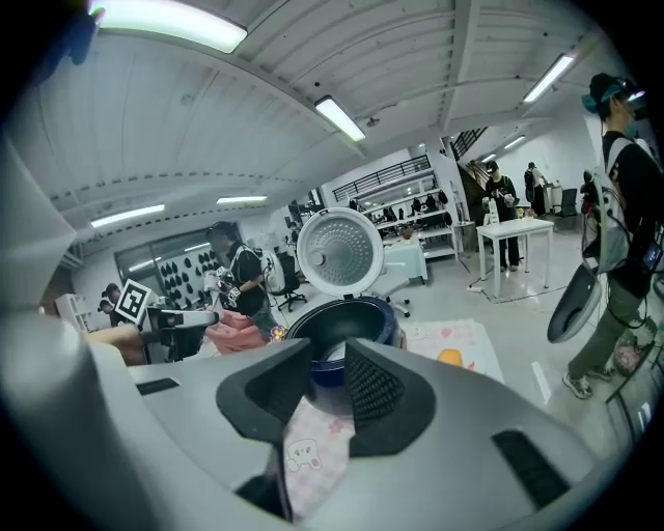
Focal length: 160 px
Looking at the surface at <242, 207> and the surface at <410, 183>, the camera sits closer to the surface at <410, 183>.
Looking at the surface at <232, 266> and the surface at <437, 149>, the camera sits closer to the surface at <232, 266>.
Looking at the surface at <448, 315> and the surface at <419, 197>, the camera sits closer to the surface at <448, 315>.
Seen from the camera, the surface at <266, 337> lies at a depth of 1.48 meters.
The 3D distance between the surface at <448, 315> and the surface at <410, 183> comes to 2.82 meters.
